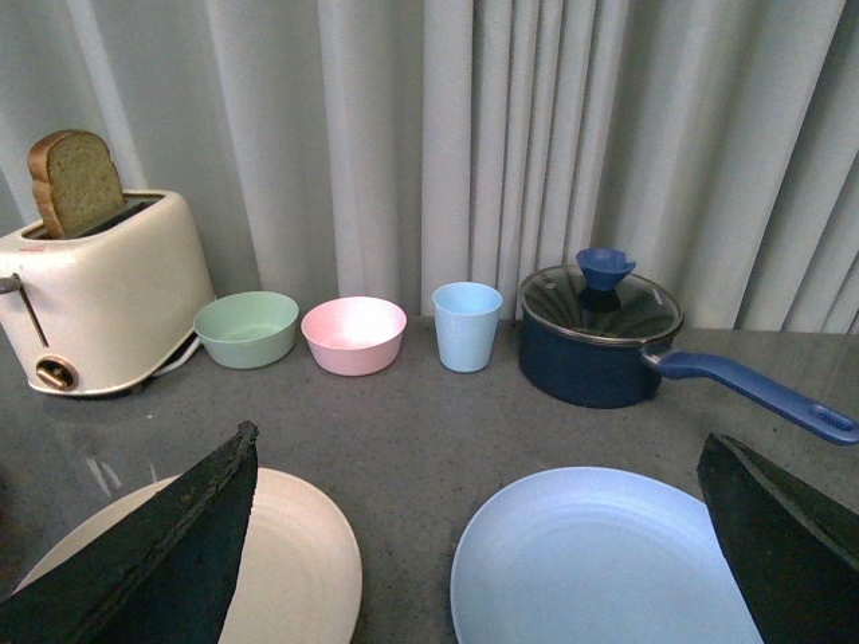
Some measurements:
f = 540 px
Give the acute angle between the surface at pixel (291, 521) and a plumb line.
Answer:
60°
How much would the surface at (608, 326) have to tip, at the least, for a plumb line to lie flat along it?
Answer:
88°
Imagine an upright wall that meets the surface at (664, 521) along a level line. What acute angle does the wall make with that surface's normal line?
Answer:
25°
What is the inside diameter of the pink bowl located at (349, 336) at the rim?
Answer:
0.104 metres
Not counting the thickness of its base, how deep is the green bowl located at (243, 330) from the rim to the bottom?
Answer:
0.035 metres
